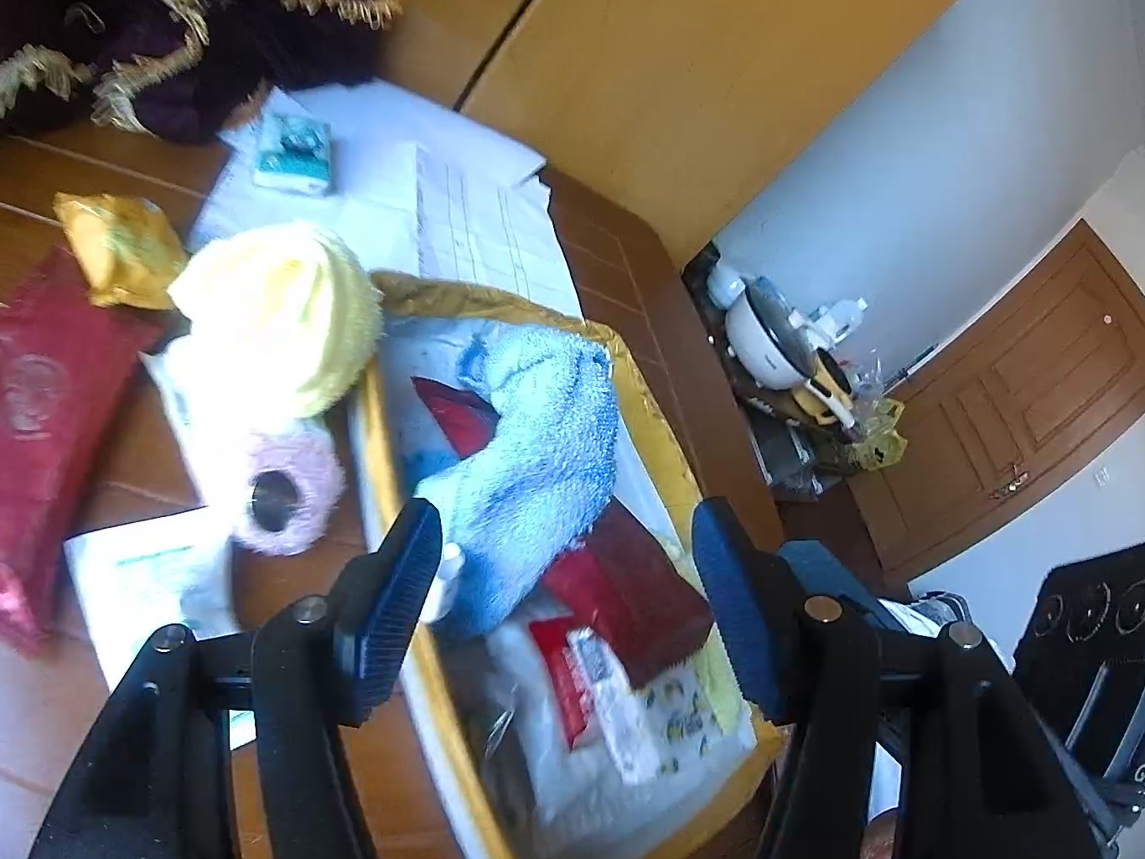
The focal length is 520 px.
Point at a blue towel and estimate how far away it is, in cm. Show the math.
Position in the image: (515, 504)
Edge pixels: (454, 466), (598, 515)
Size in pixels = √((598 - 454)² + (515 - 466)²) = 152 px
Real size ≈ 5.8 cm
Distance = focal length · real size / size in pixels = 520 · 5.8 / 152 = 19.8 cm
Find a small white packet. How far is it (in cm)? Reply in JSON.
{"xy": [147, 576], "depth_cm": 12.2}
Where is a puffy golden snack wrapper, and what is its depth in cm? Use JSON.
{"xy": [128, 250], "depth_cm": 15.8}
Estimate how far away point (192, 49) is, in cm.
22.7
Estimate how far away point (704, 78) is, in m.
0.538
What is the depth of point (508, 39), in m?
0.472
